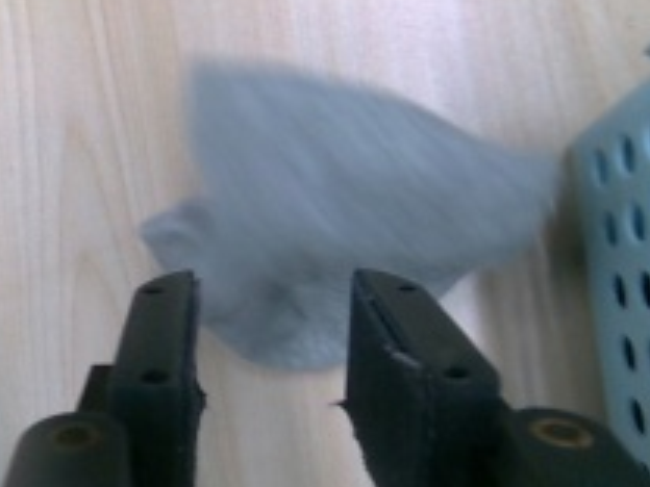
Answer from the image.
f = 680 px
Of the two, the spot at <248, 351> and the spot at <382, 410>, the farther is the spot at <248, 351>.
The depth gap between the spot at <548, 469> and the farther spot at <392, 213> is 13 cm.
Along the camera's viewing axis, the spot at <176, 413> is 7 cm out.
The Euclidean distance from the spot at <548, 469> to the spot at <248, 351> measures 13 cm.
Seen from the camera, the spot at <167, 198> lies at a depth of 20 cm.
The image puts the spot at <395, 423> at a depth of 8 cm.
